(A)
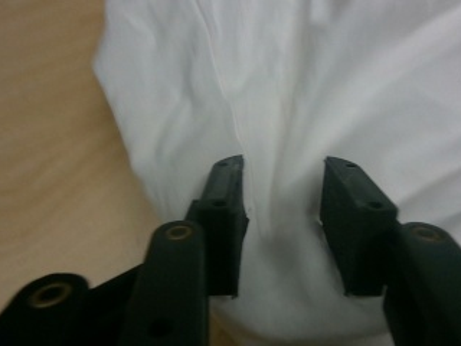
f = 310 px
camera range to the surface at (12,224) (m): 0.150
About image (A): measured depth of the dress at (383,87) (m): 0.155
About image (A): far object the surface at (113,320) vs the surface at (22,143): surface at (22,143)
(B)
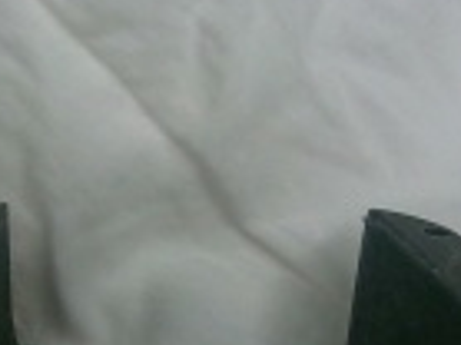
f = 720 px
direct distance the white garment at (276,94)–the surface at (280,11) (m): 0.027
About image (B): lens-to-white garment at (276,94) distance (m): 0.151
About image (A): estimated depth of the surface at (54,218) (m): 0.150
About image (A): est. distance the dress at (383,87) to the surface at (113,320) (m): 0.156
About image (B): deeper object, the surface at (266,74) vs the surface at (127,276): surface at (266,74)
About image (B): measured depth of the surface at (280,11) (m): 0.168
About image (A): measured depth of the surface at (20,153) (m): 0.168
